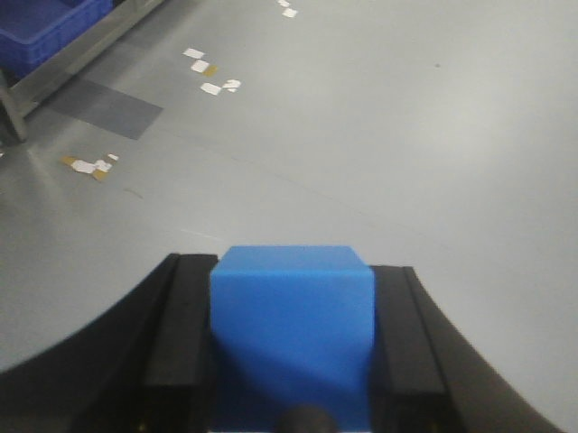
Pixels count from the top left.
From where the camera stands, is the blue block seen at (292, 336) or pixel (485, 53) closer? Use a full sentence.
In this photo, of the blue block seen at (292, 336) and pixel (485, 53), the one closer to the camera is the blue block seen at (292, 336).

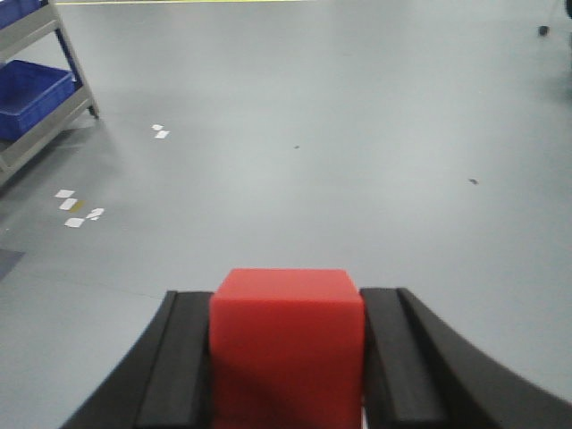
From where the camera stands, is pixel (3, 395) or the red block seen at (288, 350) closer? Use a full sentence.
In this photo, of pixel (3, 395) and the red block seen at (288, 350), the one closer to the camera is the red block seen at (288, 350).

